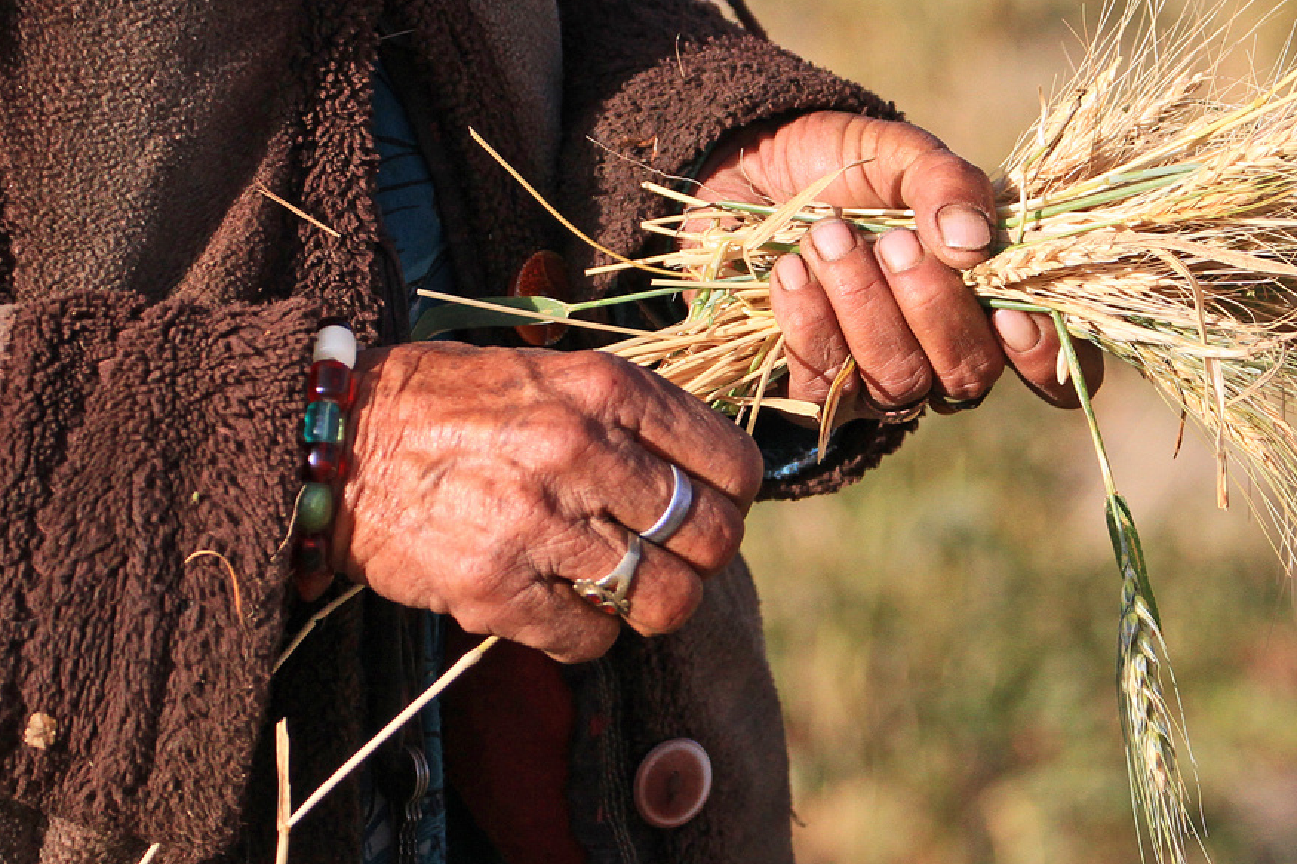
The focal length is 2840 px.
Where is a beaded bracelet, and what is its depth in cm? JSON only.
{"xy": [323, 458], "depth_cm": 70.6}
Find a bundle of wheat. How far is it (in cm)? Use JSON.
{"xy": [1222, 303], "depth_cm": 86.0}
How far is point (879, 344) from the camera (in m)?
0.831
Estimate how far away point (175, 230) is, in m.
0.765
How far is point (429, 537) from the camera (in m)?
0.714
